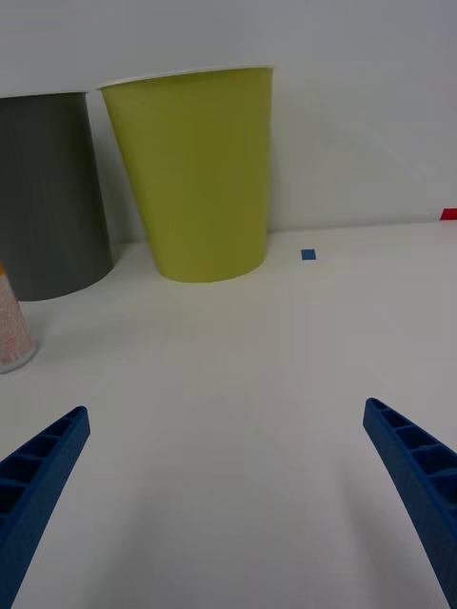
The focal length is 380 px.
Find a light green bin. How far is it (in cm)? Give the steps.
Pixel: (197, 166)
Endpoints: (185, 74), (207, 281)
Apparent size = √((207 - 185)² + (281 - 74)²) = 208 px
Actual size ≈ 22.6 cm
Distance = focal length · actual size / apparent size = 380 · 22.6 / 208 = 41.3 cm
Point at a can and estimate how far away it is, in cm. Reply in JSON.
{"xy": [16, 343], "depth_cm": 34.5}
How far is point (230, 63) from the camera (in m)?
0.49
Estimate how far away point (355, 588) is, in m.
0.17
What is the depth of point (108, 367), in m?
0.34
